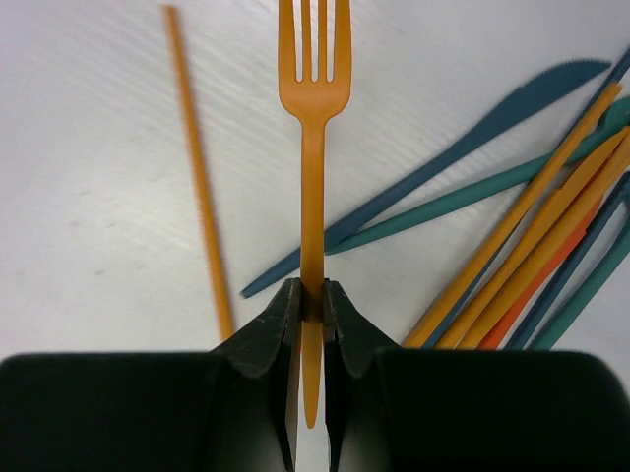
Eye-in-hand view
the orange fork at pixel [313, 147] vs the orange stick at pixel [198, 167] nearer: The orange fork.
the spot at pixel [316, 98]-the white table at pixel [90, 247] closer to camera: The spot at pixel [316, 98].
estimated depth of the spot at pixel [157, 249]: 181 mm.
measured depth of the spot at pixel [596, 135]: 162 mm.
